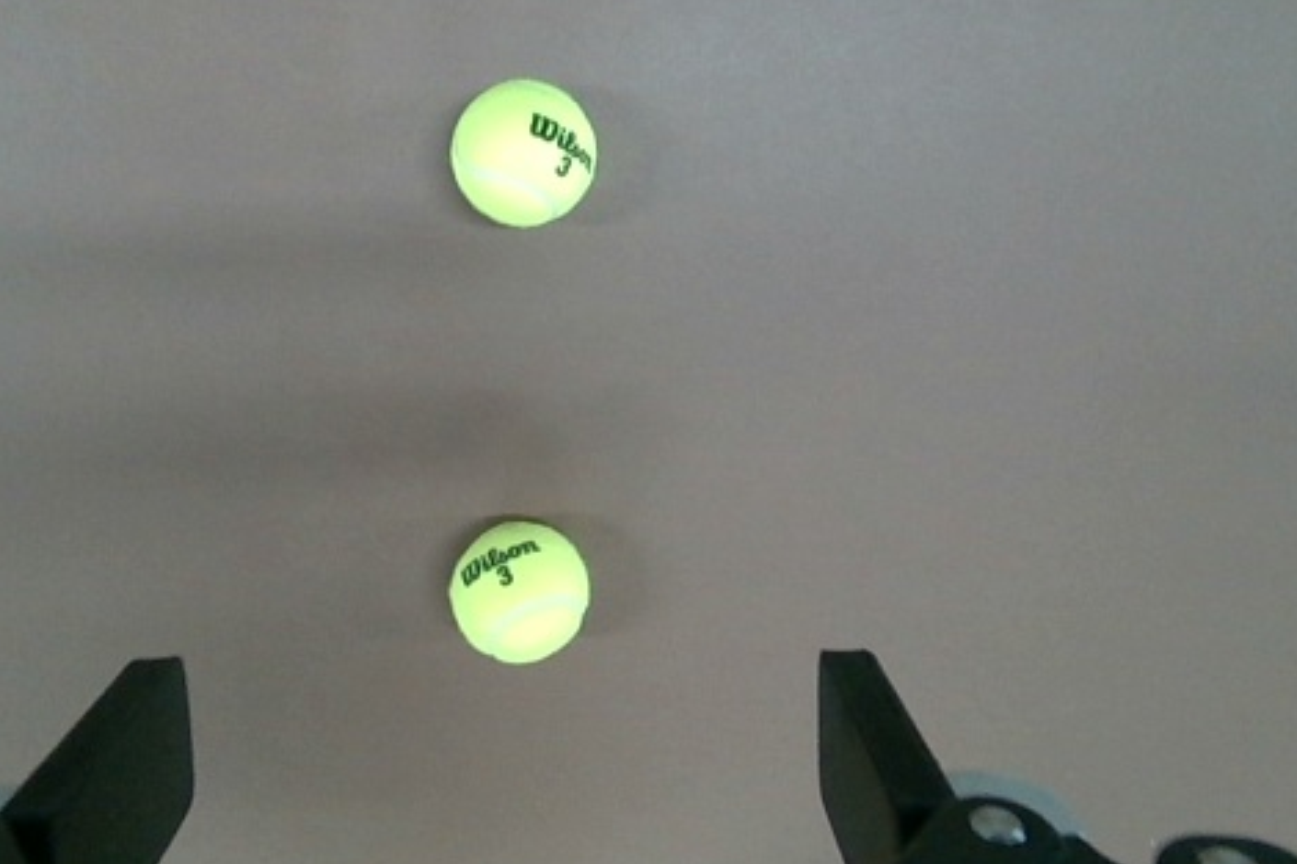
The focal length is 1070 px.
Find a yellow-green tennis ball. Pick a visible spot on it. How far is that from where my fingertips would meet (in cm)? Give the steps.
Where the fingertips would meet: pixel (504, 672), depth ~ 16.4 cm
Yellow-green tennis ball: pixel (522, 142), depth ~ 47.3 cm
Ahead = object depth - fingertip depth = 47.3 - 16.4 = 30.9 cm
Right of the fingertips ~ -1.2 cm
Down from the fingertips ~ -12.2 cm
Total distance = sqrt(ahead**2 + right**2 + down**2) = sqrt(30.9**2 + (-1.2)**2 + (-12.2)**2) = 33.2 cm
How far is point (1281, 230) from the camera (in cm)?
53.6
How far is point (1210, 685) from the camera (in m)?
0.57
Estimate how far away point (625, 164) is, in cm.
53.4
